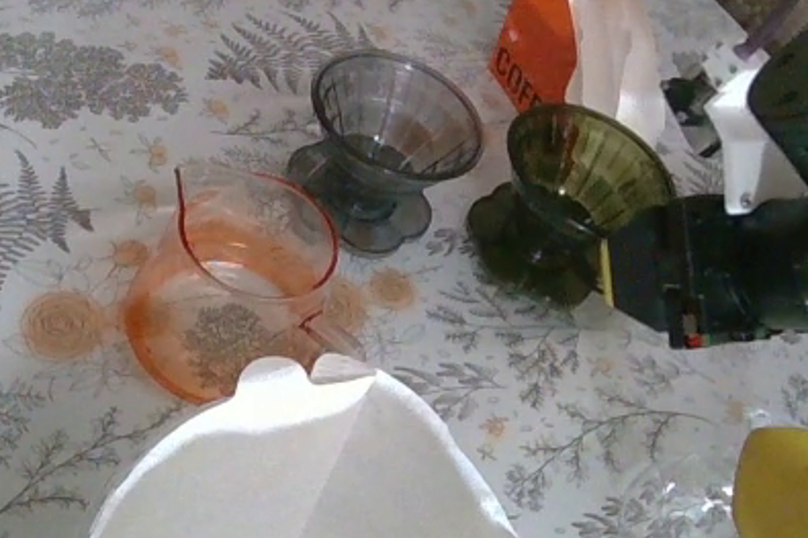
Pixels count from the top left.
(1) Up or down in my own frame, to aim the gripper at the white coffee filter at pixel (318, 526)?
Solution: down
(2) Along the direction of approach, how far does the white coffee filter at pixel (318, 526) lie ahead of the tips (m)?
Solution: around 0.085 m
